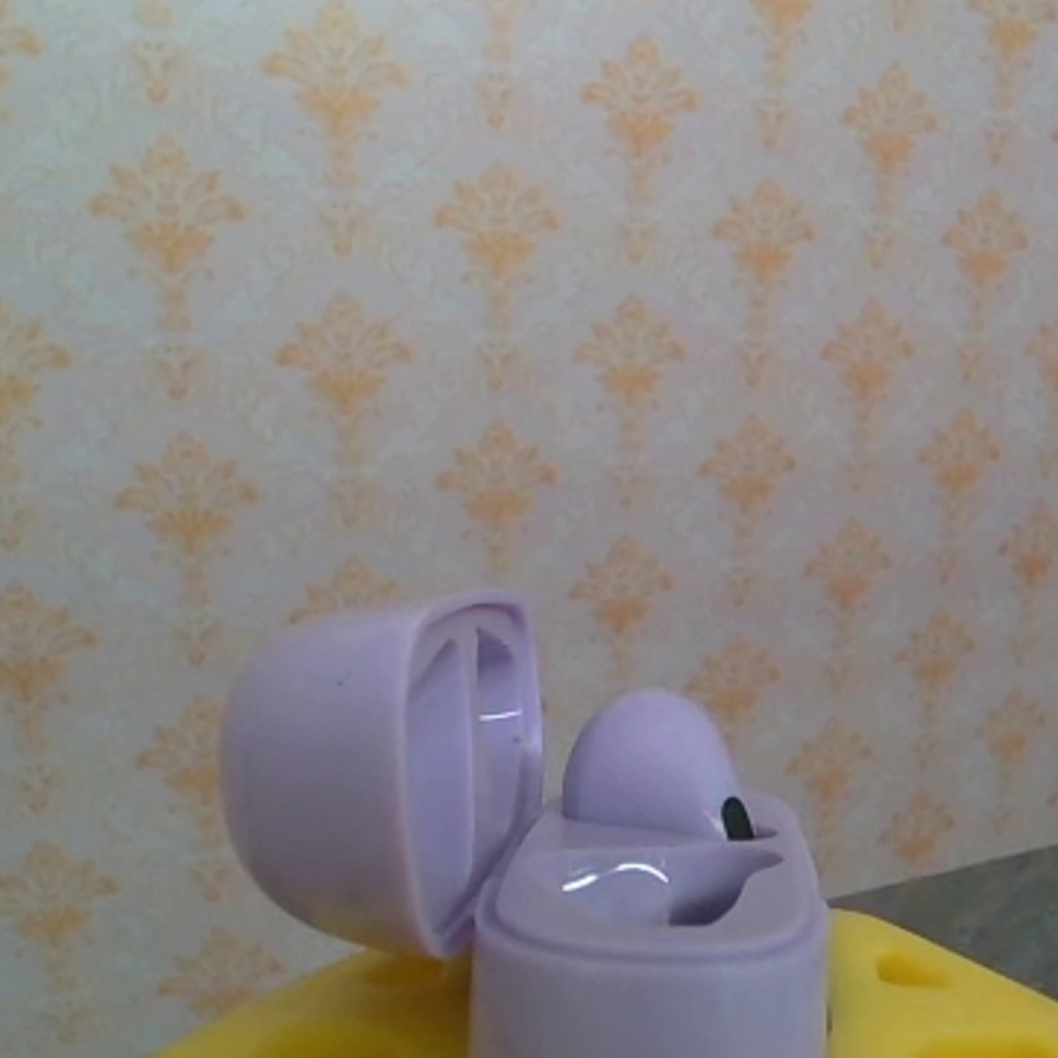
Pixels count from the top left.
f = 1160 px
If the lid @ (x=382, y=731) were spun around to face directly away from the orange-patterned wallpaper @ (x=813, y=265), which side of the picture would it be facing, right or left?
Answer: Left
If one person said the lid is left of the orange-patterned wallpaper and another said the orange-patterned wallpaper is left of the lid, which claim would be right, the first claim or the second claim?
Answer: The first claim
